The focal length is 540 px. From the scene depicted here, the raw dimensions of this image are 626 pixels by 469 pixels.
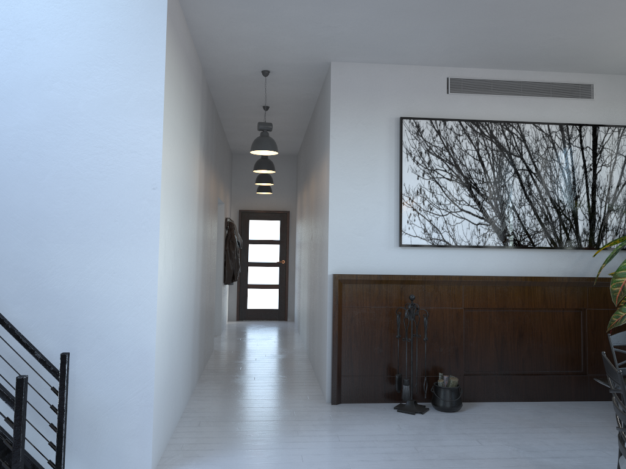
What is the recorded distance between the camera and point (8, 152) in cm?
347

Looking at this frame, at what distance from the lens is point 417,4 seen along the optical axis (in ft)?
13.4

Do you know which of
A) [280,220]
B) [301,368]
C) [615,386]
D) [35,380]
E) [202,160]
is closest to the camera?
[615,386]

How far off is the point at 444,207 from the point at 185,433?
3098 millimetres

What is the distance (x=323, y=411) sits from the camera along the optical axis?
485 cm

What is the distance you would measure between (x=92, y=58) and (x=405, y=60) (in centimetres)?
296

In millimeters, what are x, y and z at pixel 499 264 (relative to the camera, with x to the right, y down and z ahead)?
(1854, 510, 5378)

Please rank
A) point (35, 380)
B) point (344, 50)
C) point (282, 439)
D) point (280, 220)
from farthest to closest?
point (280, 220) → point (344, 50) → point (282, 439) → point (35, 380)

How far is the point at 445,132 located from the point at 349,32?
147 cm

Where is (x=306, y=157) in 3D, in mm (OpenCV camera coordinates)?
(-99, -857, 8347)

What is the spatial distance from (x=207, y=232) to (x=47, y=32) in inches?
130

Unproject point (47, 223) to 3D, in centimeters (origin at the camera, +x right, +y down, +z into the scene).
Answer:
(-170, 7, 346)

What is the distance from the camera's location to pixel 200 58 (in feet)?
17.5

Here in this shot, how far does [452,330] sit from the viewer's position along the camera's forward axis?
5259mm

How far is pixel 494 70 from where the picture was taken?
550 centimetres

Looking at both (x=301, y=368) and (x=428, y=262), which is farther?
(x=301, y=368)

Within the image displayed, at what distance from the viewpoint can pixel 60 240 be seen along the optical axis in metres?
3.47

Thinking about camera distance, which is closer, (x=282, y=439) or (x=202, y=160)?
(x=282, y=439)

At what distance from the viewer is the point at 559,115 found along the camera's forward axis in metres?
5.53

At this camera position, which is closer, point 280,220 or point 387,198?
point 387,198

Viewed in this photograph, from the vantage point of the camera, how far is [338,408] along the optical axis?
497 centimetres

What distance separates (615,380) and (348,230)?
9.75ft

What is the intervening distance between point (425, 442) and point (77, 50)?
374cm
